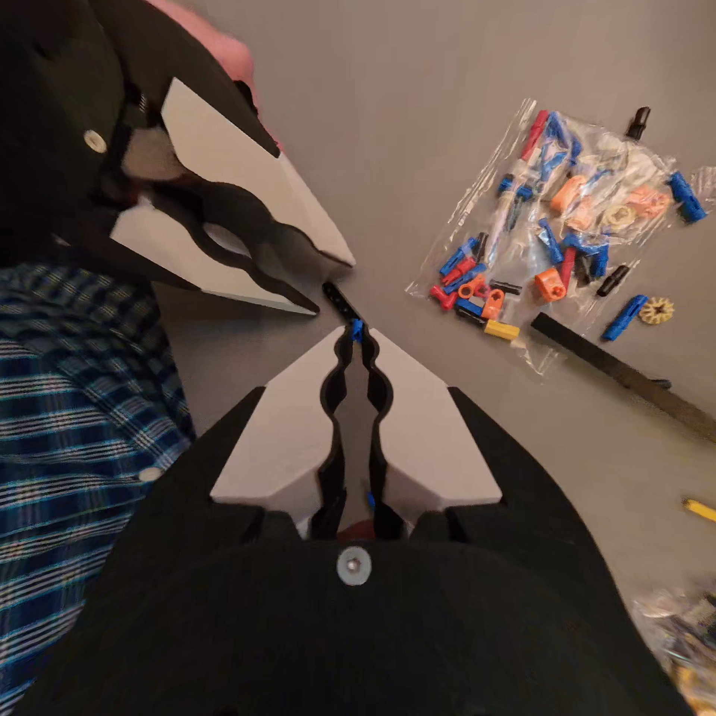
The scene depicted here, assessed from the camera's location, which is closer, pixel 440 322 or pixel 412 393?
pixel 412 393

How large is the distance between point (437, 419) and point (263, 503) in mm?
48

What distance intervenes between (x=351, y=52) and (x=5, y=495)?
287 mm

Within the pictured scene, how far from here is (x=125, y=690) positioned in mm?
38

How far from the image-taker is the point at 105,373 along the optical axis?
0.676ft

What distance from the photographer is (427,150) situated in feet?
0.552

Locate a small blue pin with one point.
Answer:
(356, 329)

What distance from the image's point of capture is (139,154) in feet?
0.400

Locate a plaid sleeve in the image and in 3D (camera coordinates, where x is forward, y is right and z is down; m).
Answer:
[77,387], at (0.177, -0.165, 0.017)

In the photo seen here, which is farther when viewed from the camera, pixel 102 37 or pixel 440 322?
pixel 440 322

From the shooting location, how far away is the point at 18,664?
0.414 feet

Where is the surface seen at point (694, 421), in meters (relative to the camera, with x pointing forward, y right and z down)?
(0.135, 0.152, 0.029)

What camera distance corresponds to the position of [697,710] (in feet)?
0.475

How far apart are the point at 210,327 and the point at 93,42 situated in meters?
0.144

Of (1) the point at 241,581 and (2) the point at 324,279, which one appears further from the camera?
(2) the point at 324,279

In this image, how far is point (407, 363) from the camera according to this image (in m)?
0.105

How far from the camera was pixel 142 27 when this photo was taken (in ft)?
0.321

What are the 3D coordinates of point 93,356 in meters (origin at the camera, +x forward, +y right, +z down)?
(0.213, -0.188, -0.001)

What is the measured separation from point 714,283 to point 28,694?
0.244 meters
